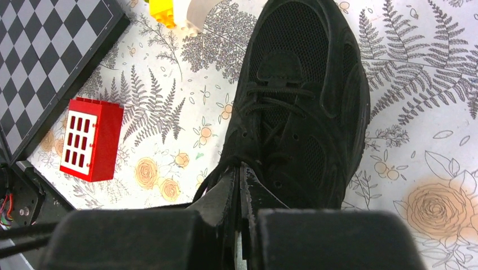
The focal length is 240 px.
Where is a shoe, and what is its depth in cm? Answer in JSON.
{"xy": [301, 116], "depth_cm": 15.2}
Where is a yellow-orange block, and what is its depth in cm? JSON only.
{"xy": [158, 14], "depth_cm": 26.2}
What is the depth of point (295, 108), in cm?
15.1
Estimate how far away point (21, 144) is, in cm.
37.9
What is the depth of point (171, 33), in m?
0.29
